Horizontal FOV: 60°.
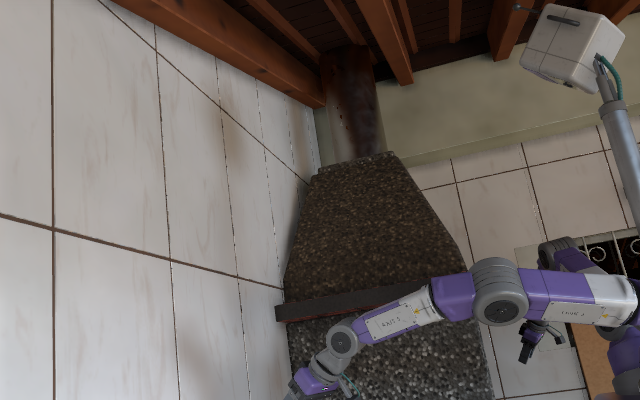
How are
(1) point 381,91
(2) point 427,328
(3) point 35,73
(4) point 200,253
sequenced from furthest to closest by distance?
(1) point 381,91
(2) point 427,328
(4) point 200,253
(3) point 35,73

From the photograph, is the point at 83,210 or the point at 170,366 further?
the point at 170,366

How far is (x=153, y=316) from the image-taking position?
1059 mm

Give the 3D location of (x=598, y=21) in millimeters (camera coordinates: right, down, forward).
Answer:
(628, -402, 1258)

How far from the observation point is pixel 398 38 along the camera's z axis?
188.5cm

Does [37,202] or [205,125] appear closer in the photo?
[37,202]

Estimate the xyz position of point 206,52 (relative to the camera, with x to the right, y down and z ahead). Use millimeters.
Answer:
(-327, -425, 1608)

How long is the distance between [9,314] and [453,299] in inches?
26.98

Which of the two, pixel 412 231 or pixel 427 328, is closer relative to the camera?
pixel 427 328

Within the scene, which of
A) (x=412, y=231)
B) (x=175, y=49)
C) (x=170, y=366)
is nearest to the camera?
(x=170, y=366)

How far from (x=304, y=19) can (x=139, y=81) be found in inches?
34.85

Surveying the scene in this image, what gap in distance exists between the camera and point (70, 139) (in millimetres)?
935

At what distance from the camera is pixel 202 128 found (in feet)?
4.809

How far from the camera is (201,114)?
1479 millimetres

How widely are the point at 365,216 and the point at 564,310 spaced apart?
97.2 centimetres

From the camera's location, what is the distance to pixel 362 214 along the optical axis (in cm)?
190.4

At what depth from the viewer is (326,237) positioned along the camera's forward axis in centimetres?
187.8

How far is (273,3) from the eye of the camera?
173.0cm

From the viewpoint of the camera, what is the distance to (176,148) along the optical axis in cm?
129.9

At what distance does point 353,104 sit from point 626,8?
1.104 metres

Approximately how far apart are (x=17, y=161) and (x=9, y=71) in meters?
0.140

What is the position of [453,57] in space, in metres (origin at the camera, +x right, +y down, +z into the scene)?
(0.636, -0.679, 2.659)

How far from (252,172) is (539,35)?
908 millimetres
